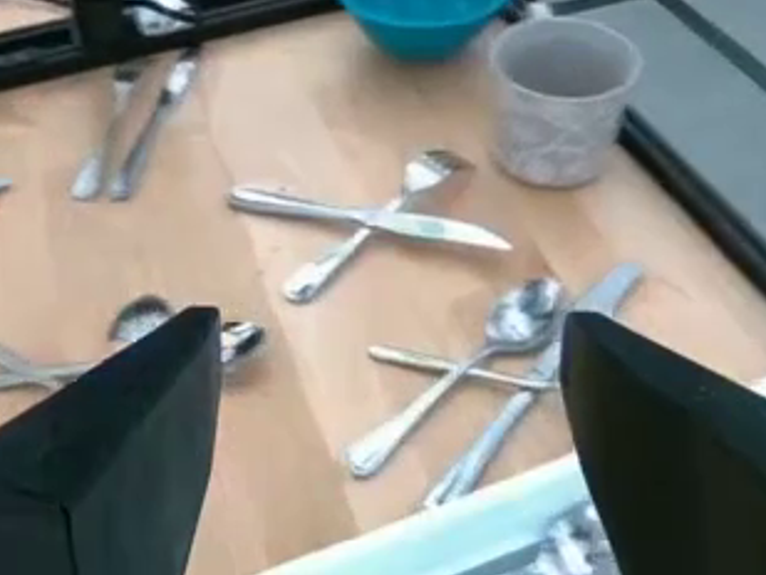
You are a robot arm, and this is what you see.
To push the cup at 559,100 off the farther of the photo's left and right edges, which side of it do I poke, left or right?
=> right
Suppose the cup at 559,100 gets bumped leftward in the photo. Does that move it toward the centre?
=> yes
